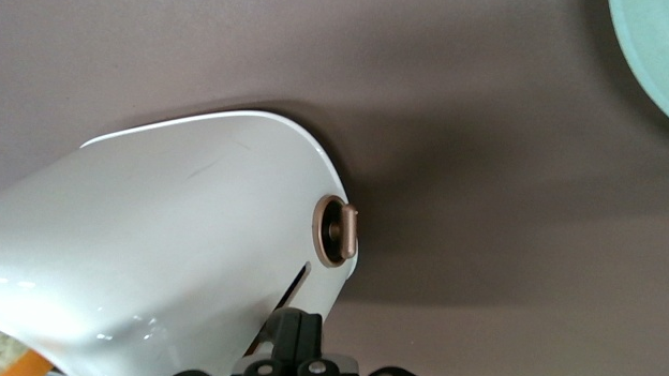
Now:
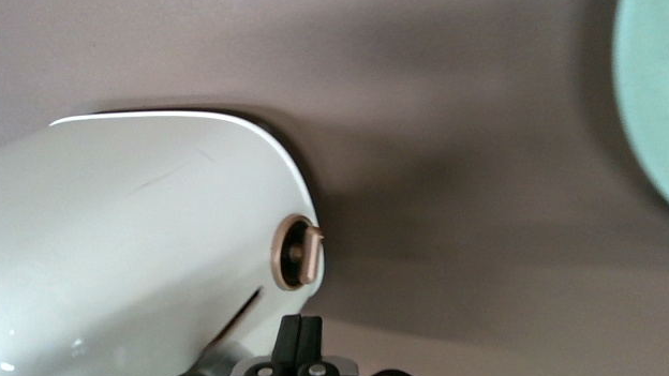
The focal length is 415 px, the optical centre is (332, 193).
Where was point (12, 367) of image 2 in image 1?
[110, 337]
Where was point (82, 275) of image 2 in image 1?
[156, 255]
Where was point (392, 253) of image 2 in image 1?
[421, 223]
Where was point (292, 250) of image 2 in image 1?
[330, 228]
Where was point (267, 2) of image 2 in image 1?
[280, 1]
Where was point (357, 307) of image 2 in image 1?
[392, 284]
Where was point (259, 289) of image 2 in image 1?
[306, 265]
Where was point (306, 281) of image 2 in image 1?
[347, 256]
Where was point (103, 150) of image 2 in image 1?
[145, 155]
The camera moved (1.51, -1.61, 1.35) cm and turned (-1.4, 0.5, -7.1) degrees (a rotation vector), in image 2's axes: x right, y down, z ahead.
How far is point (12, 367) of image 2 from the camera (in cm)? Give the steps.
Same point in image 1: (110, 337)
Lens distortion: small
Corrected for the turn = (110, 337) rotated by (1.4, -0.5, 7.1) degrees = (92, 298)
Disparity in x = 92 - 12 = 80 px
Pixels from centre = 92 - 332 = -240 px
Depth = (focal length * move right - pixels from centre * move ahead) / disparity = (415 * 1.51 - (-240) * 1.35) / 80 = (626.65 - (-324)) / 80 = 950.65 / 80 = 11.9 cm
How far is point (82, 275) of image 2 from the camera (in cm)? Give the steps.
Same point in image 1: (156, 255)
Lens distortion: small
Corrected for the turn = (156, 255) rotated by (1.4, -0.5, 7.1) degrees = (146, 222)
Disparity in x = 146 - 82 = 64 px
Pixels from centre = 146 - 332 = -186 px
Depth = (focal length * move right - pixels from centre * move ahead) / disparity = (415 * 1.51 - (-186) * 1.35) / 64 = (626.65 - (-251.1)) / 64 = 877.75 / 64 = 13.7 cm
